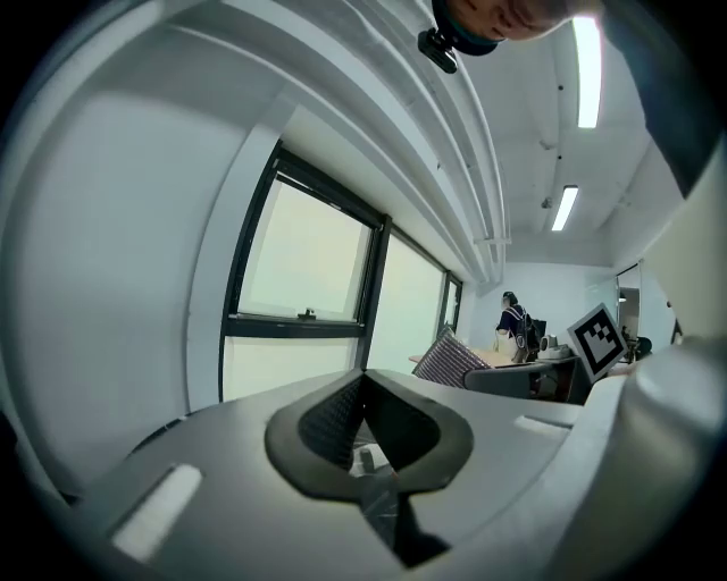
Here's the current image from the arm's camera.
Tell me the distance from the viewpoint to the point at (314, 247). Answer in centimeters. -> 97.4
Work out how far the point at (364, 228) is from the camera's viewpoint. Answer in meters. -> 1.230
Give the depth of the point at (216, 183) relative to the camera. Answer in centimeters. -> 34.1
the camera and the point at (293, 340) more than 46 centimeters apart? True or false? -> true
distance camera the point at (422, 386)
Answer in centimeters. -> 8.2
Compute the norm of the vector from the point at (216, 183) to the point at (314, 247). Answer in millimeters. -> 646
